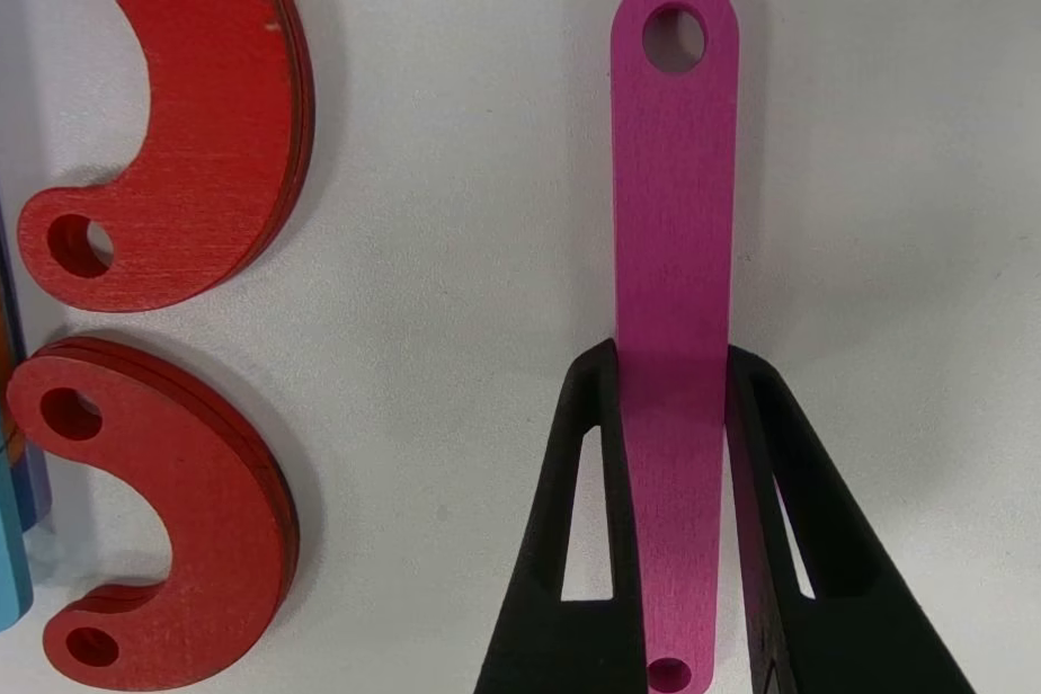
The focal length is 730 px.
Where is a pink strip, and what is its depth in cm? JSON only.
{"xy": [675, 108], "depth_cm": 9.7}
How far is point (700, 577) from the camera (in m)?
0.125
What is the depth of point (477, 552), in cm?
14.0
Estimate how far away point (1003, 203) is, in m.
0.115
